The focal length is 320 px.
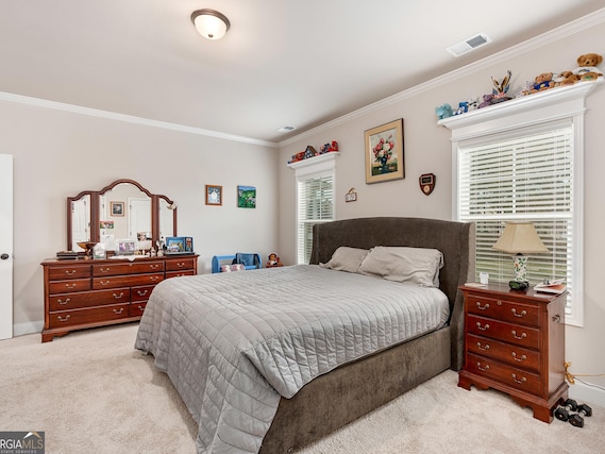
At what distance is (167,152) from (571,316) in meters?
4.75

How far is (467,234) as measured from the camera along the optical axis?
8.55 ft

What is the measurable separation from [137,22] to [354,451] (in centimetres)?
300

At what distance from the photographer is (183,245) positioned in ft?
14.4

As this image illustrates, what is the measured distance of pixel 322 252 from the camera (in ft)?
13.7

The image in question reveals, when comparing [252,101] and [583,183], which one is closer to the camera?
[583,183]

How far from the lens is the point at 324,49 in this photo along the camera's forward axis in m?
2.55

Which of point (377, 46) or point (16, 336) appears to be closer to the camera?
point (377, 46)

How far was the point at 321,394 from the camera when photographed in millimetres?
1714

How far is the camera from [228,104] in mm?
3753

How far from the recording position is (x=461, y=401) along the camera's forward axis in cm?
212

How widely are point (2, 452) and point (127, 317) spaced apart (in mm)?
2088

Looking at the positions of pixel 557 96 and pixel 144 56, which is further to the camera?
pixel 144 56

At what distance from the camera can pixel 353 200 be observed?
406cm

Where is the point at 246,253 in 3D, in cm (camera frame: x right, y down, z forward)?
(-88, 42, 507)

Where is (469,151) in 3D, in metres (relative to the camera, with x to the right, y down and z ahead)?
(1.53, -0.69, 2.85)

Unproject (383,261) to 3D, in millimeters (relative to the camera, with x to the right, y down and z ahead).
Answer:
(776, 325, 3016)

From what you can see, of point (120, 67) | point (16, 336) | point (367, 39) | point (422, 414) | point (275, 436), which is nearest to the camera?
point (275, 436)

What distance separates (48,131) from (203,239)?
2.18 meters

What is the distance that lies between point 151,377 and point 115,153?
2941 mm

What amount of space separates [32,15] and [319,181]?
329 cm

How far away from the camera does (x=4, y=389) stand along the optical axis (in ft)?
7.90

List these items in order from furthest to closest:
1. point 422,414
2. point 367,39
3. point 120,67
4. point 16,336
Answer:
point 16,336 > point 120,67 > point 367,39 > point 422,414
